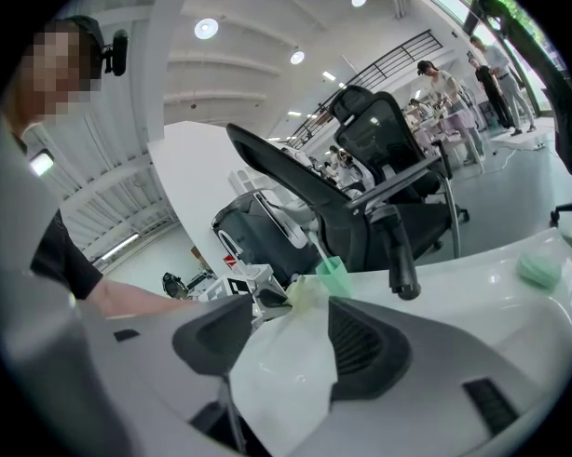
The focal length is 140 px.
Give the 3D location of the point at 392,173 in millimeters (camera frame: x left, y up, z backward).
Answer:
(-652, 338, -697)

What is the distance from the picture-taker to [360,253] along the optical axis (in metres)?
0.327

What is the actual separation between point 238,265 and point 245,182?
203.5 cm

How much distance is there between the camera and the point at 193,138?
2.166m

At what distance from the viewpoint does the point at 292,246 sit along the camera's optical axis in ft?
4.709

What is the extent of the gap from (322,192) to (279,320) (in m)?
0.365

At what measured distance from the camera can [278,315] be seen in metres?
0.289

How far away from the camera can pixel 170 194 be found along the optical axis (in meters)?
1.274

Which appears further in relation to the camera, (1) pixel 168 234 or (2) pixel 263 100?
(2) pixel 263 100

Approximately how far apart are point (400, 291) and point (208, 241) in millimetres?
1670

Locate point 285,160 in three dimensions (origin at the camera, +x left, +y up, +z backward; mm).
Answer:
(2, 151, -292)

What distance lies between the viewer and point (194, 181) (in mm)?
1632

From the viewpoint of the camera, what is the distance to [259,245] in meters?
1.275

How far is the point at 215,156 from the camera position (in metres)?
2.381

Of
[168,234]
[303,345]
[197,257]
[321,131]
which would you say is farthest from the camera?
[321,131]

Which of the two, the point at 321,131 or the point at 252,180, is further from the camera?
the point at 321,131

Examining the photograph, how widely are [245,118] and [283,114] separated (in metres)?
1.744

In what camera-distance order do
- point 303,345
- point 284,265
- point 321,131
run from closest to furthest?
point 303,345 < point 284,265 < point 321,131

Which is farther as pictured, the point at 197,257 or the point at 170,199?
the point at 197,257

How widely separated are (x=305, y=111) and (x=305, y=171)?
711.8cm

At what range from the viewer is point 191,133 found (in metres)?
2.149

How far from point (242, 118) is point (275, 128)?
1606mm

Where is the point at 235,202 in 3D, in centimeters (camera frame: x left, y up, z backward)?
(46.6, 23.8, -123.9)
